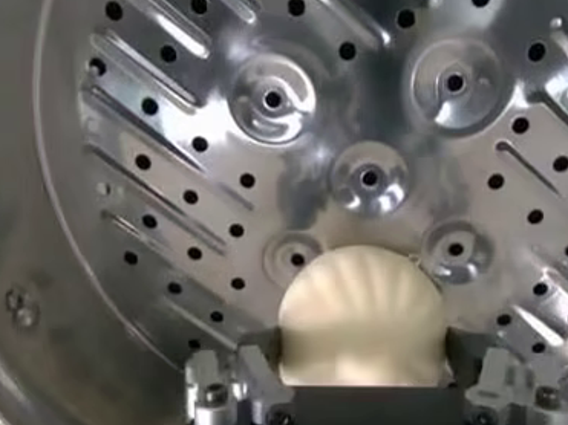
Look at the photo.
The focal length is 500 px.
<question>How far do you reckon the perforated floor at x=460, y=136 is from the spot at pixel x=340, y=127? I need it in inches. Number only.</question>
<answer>1.9</answer>
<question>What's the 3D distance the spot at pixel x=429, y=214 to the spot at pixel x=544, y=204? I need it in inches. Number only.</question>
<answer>1.9</answer>
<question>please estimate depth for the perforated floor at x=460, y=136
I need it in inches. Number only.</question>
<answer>7.8</answer>
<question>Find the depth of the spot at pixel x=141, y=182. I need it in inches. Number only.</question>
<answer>9.0</answer>
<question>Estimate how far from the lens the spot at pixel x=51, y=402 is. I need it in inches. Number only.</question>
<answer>8.0</answer>
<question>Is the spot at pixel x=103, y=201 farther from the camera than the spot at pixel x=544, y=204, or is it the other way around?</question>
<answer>spot at pixel x=103, y=201</answer>
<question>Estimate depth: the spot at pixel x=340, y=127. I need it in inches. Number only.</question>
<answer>8.1</answer>
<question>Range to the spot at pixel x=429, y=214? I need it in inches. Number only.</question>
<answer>8.4</answer>
